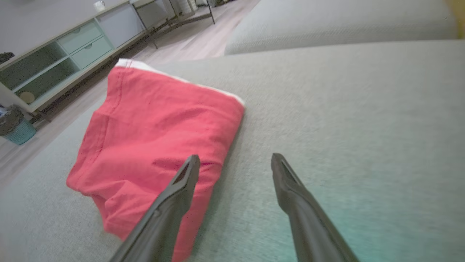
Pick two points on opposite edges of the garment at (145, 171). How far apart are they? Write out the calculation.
Actual span ≈ 14.7 cm
Edges: (120, 237), (181, 79)
Apparent span = √((181 - 120)² + (237 - 79)²) = 169 px
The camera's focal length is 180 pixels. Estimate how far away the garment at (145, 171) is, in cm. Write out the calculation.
Distance from the camera = focal length · actual span / apparent span = 180 · 14.7 / 169 = 15.7 cm
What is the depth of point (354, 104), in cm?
16.7
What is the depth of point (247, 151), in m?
0.17
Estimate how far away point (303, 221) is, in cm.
6.8
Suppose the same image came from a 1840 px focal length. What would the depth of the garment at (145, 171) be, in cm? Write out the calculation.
Distance from the camera = focal length · actual span / apparent span = 1840 · 14.7 / 169 = 160.0 cm
